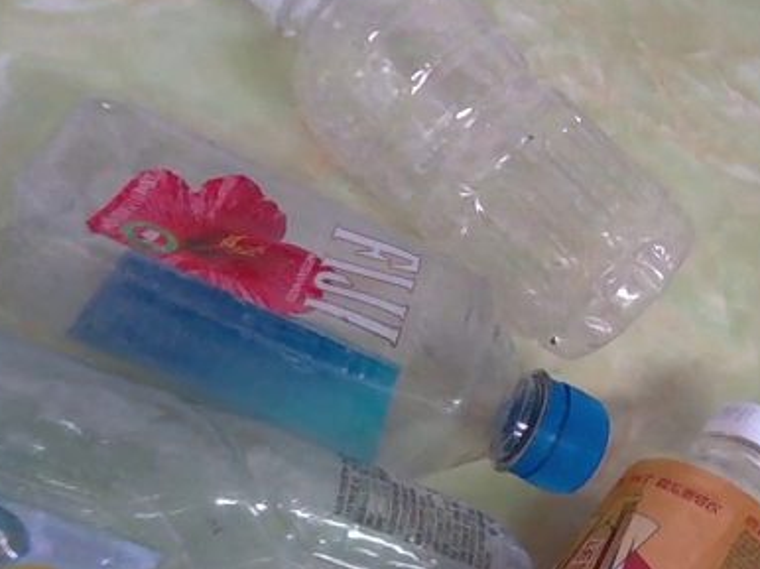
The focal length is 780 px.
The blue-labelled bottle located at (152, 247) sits 17.2 centimetres from the camera.
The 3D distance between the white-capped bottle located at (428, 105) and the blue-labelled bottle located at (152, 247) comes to 9.0 centimetres.
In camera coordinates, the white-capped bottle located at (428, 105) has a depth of 22.2 centimetres.
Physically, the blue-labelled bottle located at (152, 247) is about 16.1 centimetres in length.
